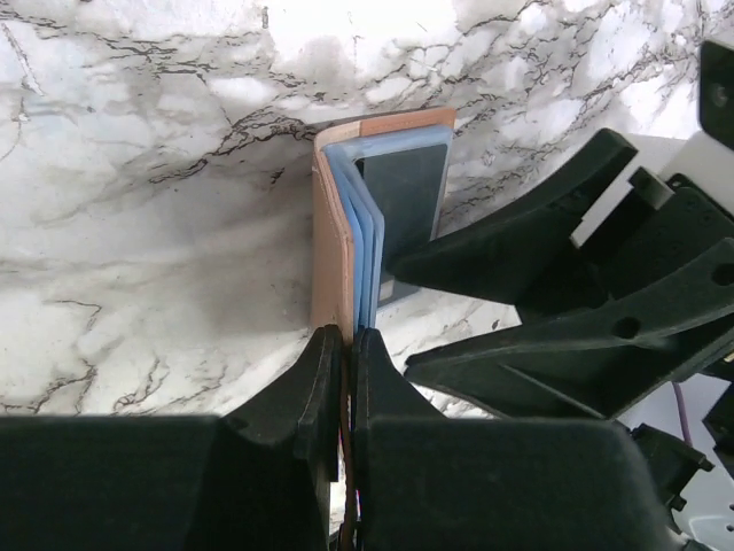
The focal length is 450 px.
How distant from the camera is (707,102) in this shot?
18.2 centimetres

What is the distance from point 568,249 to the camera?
223 millimetres

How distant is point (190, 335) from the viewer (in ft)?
0.634

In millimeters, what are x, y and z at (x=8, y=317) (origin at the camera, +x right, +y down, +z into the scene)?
(-121, 12, 149)

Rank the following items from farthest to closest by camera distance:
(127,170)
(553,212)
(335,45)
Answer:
(553,212) → (335,45) → (127,170)

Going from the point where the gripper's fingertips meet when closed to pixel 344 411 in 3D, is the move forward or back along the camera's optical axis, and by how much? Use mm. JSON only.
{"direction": "back", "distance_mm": 27}

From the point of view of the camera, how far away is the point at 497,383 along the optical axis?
7.05 inches

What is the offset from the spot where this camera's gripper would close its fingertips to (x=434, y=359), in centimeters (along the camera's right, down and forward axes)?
(3.1, 1.1, 2.3)

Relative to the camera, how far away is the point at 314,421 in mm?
74

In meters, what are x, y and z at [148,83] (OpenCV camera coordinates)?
(-0.071, -0.063, 0.142)

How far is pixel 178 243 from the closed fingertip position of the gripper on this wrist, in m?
0.078

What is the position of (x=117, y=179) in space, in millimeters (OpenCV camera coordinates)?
(-85, -34, 150)

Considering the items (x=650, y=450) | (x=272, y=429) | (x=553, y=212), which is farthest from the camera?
(x=650, y=450)

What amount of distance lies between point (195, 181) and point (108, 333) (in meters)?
0.067

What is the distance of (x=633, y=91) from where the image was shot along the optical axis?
1.041ft

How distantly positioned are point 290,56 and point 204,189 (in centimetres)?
5.9

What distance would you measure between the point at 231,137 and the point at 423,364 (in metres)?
0.112

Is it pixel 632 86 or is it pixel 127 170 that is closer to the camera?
pixel 127 170

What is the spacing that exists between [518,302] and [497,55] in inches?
5.06

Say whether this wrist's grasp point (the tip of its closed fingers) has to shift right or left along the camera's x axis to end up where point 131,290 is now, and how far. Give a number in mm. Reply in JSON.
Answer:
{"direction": "left", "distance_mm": 84}

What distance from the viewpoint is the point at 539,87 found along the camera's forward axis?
25.5 cm

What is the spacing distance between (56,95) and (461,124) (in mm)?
174

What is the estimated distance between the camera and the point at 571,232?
217 mm

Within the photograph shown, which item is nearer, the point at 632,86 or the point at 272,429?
the point at 272,429

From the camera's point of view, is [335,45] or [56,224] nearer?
[56,224]

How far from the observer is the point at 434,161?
210 millimetres

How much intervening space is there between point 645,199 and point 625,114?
0.166 m
